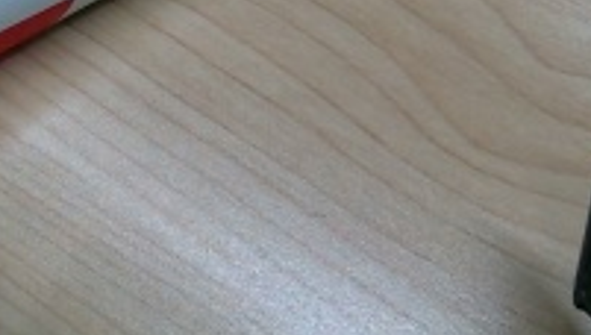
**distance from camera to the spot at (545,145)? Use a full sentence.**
In camera coordinates, the spot at (545,145) has a depth of 12.4 centimetres.

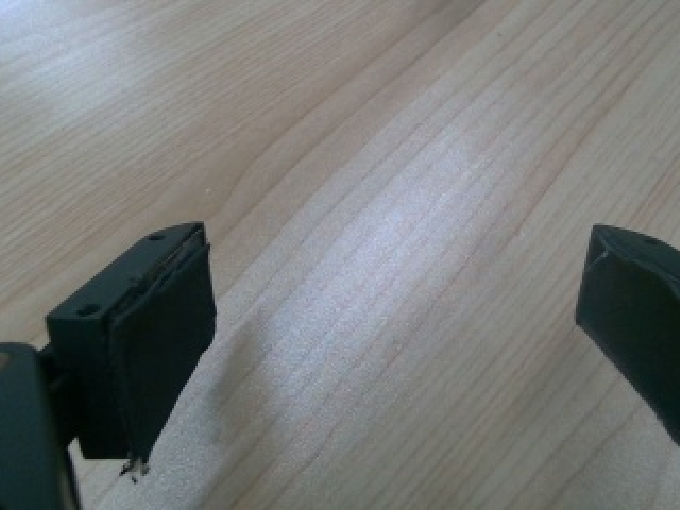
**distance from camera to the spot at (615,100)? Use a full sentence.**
In camera coordinates, the spot at (615,100) has a depth of 15.4 centimetres.

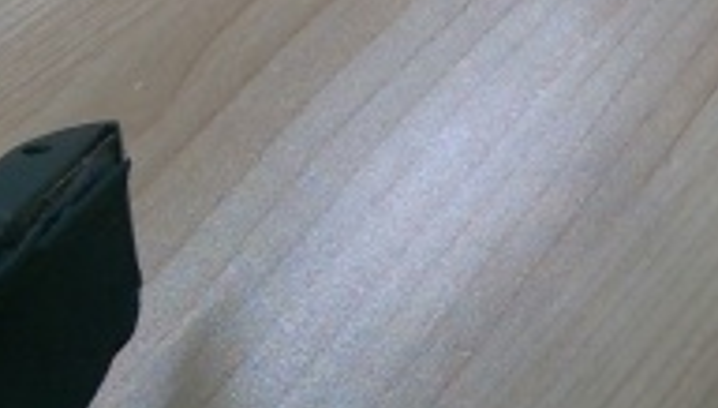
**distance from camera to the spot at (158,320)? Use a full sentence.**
In camera coordinates, the spot at (158,320) has a depth of 12.7 centimetres.

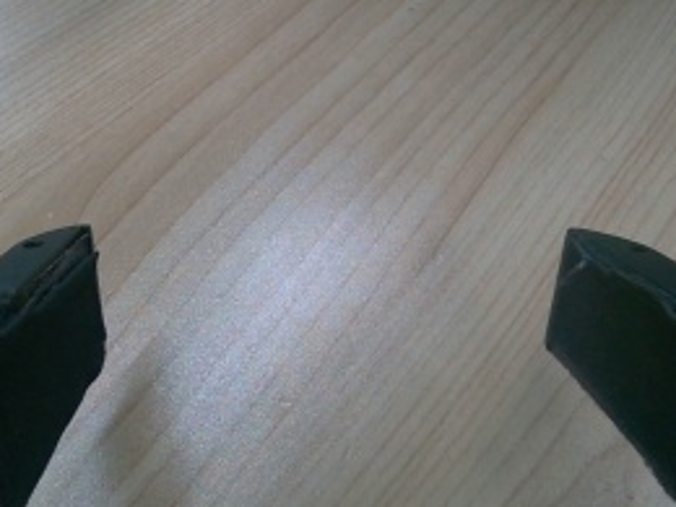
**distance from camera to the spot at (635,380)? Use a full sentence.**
In camera coordinates, the spot at (635,380) has a depth of 8.5 centimetres.

